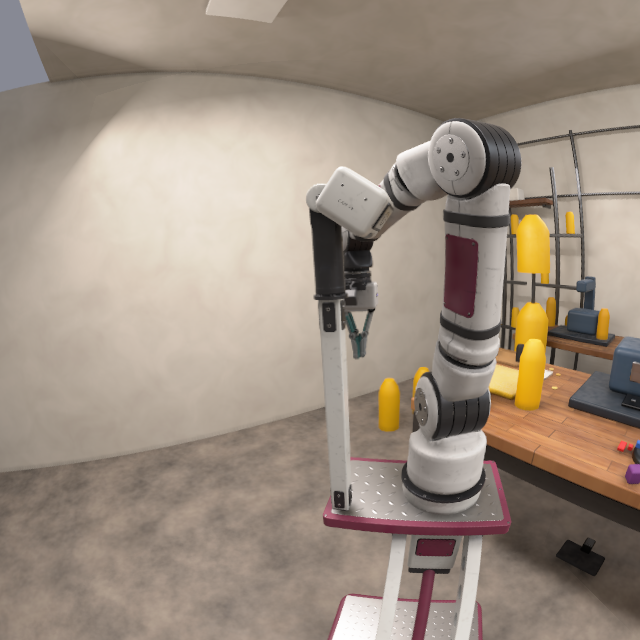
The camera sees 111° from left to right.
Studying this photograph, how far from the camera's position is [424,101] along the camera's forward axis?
2991mm

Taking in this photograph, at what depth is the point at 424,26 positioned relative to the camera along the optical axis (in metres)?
1.655

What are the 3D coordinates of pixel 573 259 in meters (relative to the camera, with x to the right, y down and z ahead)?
(2.663, -0.635, 2.730)

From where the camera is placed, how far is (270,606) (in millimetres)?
1083

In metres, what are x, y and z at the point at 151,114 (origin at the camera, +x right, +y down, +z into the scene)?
(-1.342, -1.636, 2.046)

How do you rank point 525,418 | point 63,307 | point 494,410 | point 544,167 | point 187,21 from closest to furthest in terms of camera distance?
point 525,418 < point 494,410 < point 187,21 < point 63,307 < point 544,167

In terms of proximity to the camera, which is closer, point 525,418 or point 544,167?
point 525,418

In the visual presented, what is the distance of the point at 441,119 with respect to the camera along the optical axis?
136.54 inches

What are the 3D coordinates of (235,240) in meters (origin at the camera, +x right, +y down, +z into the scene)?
(-0.683, -0.642, 2.566)

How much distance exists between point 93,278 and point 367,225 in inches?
95.22

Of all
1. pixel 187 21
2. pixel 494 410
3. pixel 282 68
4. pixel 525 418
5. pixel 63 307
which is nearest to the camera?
pixel 525 418

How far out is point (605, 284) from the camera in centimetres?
244.1

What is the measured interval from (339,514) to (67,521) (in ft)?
6.979

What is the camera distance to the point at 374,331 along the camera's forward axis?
337.2 centimetres

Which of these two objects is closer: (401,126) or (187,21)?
(187,21)

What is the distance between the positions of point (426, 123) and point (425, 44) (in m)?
1.569

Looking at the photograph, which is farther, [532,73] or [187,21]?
[532,73]

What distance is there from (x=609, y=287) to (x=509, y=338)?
139.0 centimetres

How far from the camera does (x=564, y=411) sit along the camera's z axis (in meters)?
1.124

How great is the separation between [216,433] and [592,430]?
270.5cm

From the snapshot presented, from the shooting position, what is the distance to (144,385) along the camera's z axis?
7.717 ft

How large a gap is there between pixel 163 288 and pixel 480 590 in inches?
108.80

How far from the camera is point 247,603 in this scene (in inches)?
43.04
